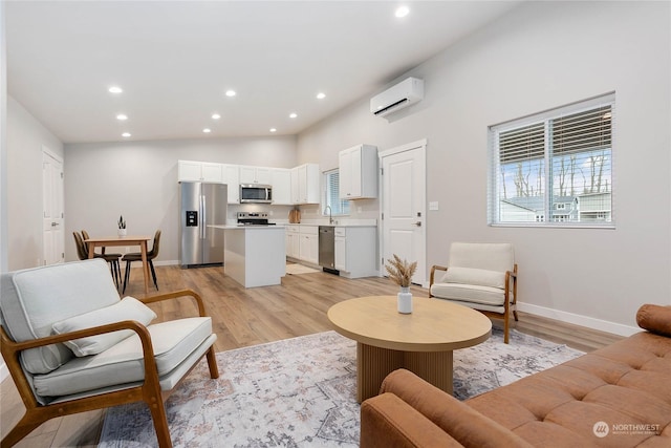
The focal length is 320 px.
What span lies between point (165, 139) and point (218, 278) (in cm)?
383

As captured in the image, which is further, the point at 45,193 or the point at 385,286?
the point at 45,193

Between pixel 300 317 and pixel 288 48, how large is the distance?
10.3ft

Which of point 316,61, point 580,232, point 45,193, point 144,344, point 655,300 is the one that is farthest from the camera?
point 45,193

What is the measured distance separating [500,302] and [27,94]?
6352mm

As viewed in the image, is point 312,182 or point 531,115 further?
point 312,182

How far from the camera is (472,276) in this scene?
9.84 feet

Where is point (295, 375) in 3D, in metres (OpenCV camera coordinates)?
(-0.26, 0.98, 2.12)

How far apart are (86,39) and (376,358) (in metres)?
4.12

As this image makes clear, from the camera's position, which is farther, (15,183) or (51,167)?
(51,167)

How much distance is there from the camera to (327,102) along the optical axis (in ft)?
19.8

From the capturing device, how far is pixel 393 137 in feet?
17.2

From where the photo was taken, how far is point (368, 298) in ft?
7.77

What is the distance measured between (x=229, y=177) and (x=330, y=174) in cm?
240

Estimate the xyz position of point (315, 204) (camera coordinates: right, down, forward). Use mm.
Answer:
(-480, -468, 7625)

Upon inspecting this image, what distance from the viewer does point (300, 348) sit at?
2.53 metres

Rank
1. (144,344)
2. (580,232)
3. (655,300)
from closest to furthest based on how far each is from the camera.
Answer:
(144,344) < (655,300) < (580,232)

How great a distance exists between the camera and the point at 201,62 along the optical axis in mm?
4035

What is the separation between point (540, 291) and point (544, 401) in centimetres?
278

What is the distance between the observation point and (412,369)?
1.78 metres

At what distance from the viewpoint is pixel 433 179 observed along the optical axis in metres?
4.51

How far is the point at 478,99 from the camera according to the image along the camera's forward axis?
392cm

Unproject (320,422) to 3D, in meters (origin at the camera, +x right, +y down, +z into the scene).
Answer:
(-0.08, 0.99, 1.63)
